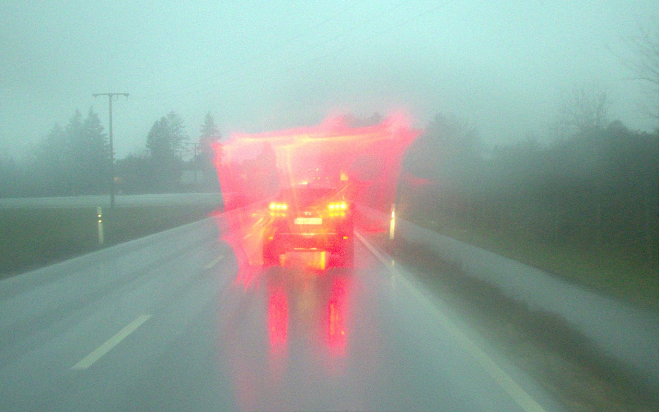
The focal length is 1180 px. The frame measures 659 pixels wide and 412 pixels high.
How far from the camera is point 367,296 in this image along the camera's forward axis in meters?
21.5

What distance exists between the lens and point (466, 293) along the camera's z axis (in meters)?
17.8

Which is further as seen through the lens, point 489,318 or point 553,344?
point 489,318

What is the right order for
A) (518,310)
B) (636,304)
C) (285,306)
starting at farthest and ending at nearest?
(285,306) → (636,304) → (518,310)

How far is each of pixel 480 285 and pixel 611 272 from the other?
5470 mm

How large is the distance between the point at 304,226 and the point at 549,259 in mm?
8681

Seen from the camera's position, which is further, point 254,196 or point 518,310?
point 254,196

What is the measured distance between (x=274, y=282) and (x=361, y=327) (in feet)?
5.88

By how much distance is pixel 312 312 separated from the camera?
21465mm

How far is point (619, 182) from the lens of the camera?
98.3 feet

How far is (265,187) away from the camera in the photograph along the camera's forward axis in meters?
21.6

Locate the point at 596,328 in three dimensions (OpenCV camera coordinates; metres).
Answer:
(2.84, 1.32, 12.40)

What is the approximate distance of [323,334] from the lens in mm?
21427

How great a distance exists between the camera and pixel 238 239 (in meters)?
21.5

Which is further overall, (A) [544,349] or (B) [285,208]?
(B) [285,208]

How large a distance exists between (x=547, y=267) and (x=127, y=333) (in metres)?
15.7

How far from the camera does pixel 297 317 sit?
21448mm

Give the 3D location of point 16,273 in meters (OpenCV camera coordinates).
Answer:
(-6.20, 1.42, 23.48)

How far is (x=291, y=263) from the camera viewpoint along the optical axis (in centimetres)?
2147

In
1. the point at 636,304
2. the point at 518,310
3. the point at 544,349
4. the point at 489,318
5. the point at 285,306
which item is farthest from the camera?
the point at 285,306

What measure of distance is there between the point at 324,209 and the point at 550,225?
1472 centimetres

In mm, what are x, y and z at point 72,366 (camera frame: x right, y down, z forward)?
(-2127, 1366, 9826)

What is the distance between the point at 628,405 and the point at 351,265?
13.0m
